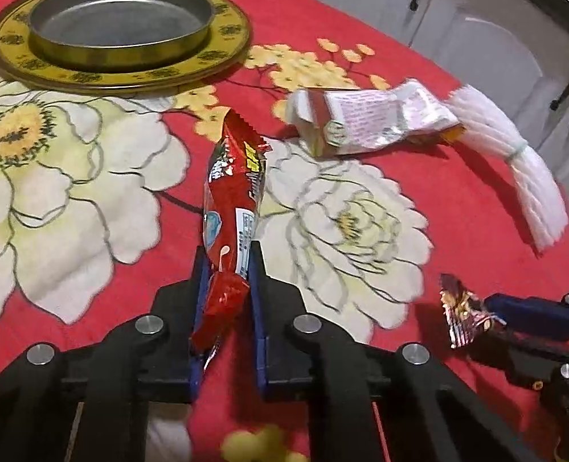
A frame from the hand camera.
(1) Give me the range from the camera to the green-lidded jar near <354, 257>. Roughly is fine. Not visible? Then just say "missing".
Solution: missing
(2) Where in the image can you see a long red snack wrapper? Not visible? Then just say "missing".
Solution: <232, 199>
